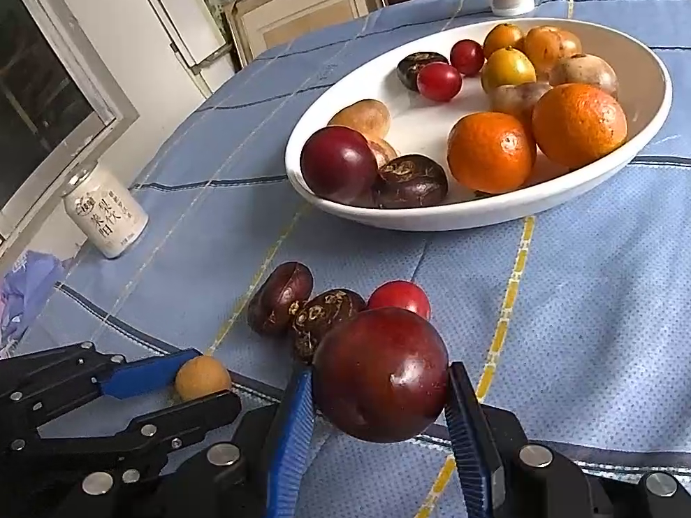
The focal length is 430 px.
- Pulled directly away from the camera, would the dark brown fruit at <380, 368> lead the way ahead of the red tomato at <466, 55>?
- No
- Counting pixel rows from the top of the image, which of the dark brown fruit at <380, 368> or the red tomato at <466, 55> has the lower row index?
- The red tomato
